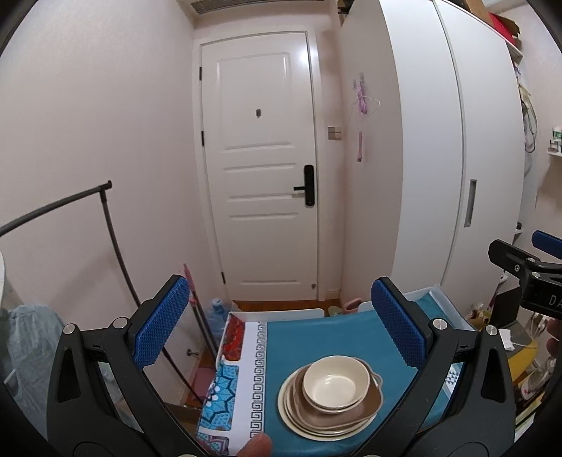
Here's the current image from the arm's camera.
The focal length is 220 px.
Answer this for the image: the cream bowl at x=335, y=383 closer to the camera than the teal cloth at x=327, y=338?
Yes.
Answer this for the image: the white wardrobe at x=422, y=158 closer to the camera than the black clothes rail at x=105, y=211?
No.
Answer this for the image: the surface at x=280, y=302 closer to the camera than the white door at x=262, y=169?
No.
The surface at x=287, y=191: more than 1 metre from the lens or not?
Yes.
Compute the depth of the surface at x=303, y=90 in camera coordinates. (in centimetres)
Somewhere near 114.9 centimetres.
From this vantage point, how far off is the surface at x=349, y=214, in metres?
The surface at x=349, y=214 sits about 1.269 metres away.
